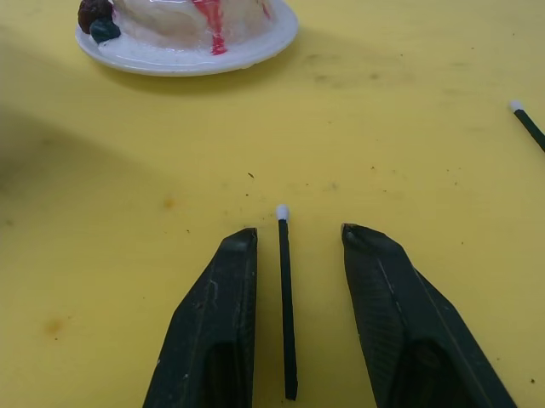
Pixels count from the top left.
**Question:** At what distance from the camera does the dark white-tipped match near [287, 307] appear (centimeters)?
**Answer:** It's 9.2 centimeters away.

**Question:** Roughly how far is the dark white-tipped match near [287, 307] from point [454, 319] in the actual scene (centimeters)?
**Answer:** Just about 4.3 centimeters.

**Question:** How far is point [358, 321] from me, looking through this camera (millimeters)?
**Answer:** 86 millimeters from the camera.

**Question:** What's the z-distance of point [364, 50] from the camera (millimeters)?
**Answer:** Maybe 199 millimeters.

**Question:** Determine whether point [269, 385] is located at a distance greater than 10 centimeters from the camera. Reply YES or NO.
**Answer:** NO

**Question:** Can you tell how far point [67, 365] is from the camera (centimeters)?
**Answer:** The depth is 8.1 centimeters.

